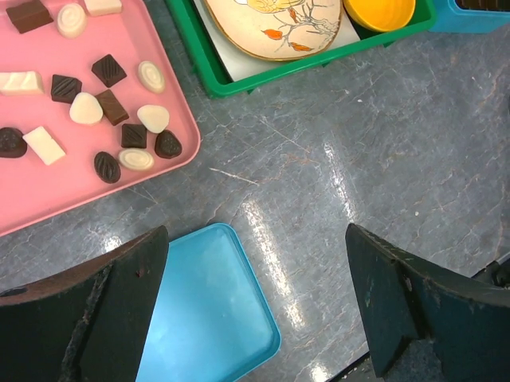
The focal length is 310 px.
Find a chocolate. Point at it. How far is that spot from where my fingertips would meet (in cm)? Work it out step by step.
Where the fingertips would meet: pixel (256, 231), depth ≈ 14.9 cm
Chocolate: pixel (107, 68), depth ≈ 33.8 cm
Forward = object depth - fingertip depth = 33.8 - 14.9 = 18.9 cm
Right of the fingertips ≈ -16.5 cm
Down from the fingertips ≈ -15.5 cm
Straight-line distance = √(forward² + right² + down²) = √(18.9² + (-16.5)² + (-15.5)²) = 29.5 cm
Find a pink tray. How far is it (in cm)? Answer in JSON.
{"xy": [37, 191], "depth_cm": 32.4}
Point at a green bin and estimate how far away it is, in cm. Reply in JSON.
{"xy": [183, 13], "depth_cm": 32.6}
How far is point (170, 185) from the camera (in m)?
0.373
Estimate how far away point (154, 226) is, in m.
0.364
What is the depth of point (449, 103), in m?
0.544
